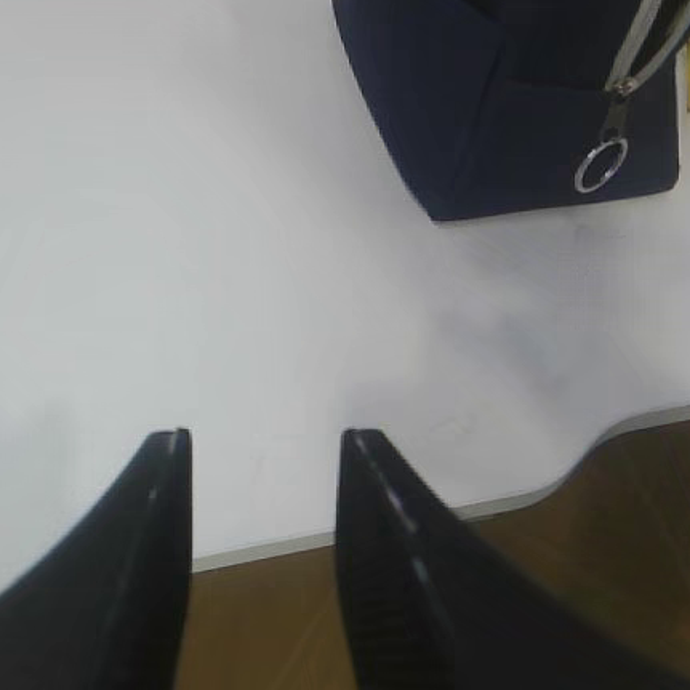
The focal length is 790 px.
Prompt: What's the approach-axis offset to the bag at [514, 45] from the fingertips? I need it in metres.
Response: Around 0.243 m.

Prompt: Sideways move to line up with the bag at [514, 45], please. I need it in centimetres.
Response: Right by 10.5 cm.

